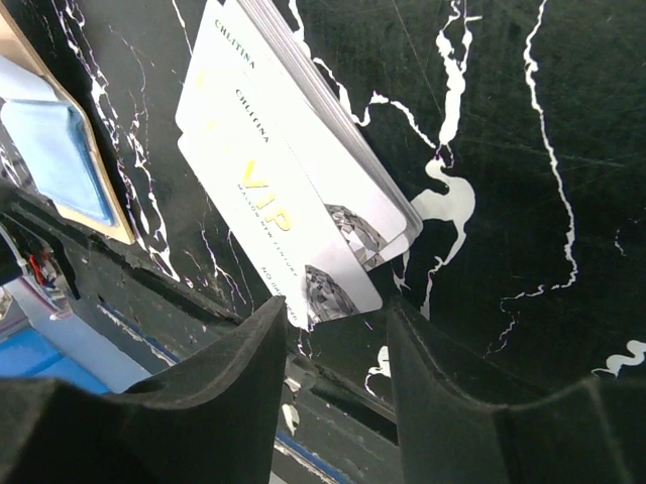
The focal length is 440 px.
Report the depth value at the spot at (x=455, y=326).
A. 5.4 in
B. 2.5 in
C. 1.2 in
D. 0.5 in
A. 5.4 in
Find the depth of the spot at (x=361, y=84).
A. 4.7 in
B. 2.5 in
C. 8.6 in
A. 4.7 in
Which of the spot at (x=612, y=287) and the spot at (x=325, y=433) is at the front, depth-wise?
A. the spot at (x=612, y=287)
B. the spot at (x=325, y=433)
A. the spot at (x=612, y=287)
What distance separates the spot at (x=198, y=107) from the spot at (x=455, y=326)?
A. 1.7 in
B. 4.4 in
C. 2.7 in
B. 4.4 in
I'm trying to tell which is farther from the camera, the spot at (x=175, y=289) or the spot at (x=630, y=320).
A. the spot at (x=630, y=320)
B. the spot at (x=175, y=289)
B. the spot at (x=175, y=289)
